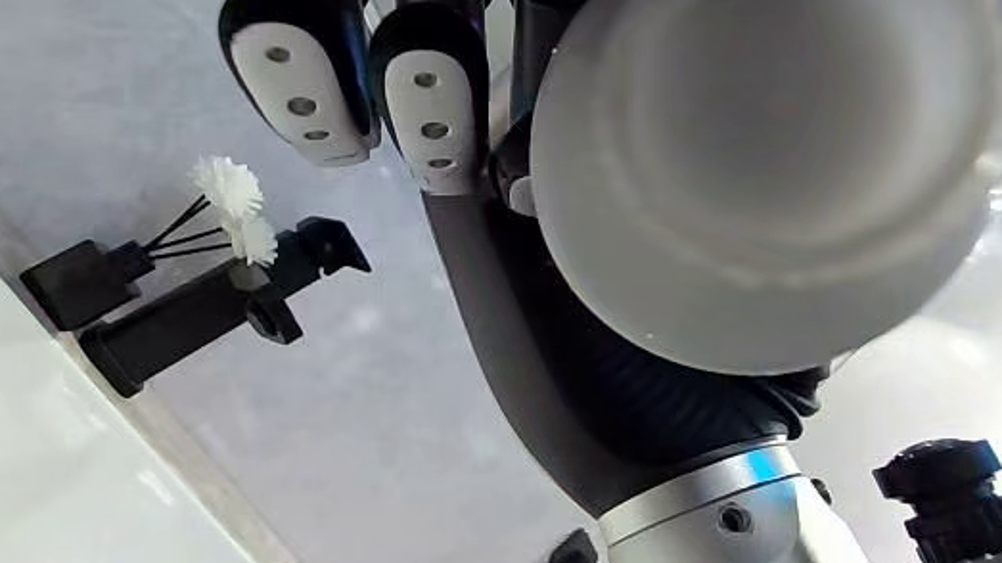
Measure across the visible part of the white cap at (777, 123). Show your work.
Physical span ≈ 6.3 cm
Opposite edges: (548, 73), (997, 172)
Apparent span = √((997 - 548)² + (172 - 73)²) = 460 px
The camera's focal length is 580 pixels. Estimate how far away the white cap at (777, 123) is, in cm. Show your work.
Distance from the camera = focal length · physical span / apparent span = 580 · 6.3 / 460 = 7.9 cm
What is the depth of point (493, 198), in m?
0.144
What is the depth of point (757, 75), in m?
0.078
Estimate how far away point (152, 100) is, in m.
0.400
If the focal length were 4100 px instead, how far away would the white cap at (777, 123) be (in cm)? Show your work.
Distance from the camera = focal length · physical span / apparent span = 4100 · 6.3 / 460 = 56.2 cm
